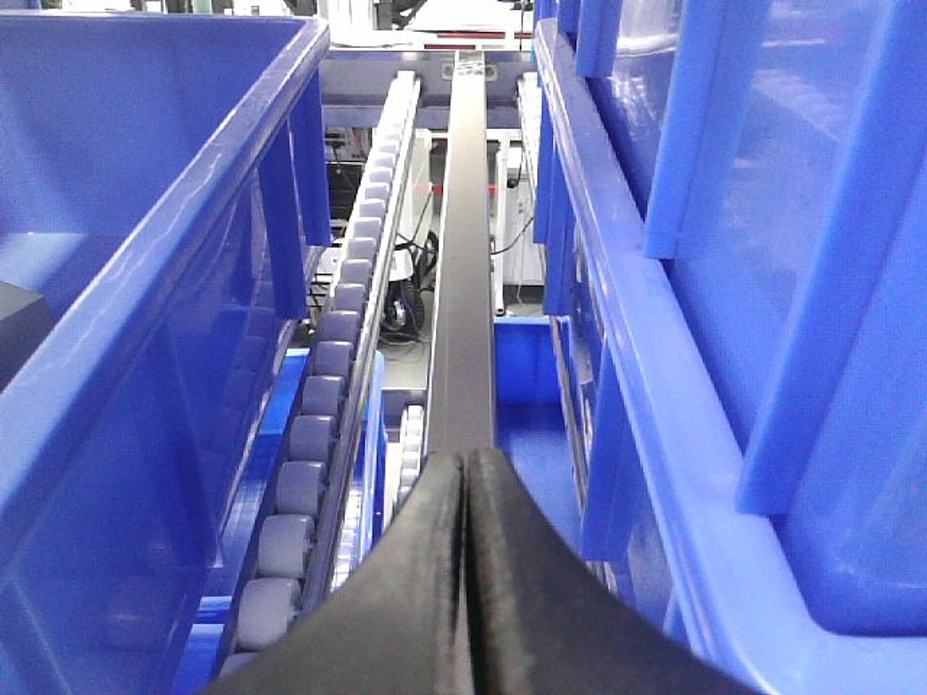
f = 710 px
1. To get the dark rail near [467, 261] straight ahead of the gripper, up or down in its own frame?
Move down.
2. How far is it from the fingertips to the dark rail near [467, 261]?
About 16.4 inches straight-line.
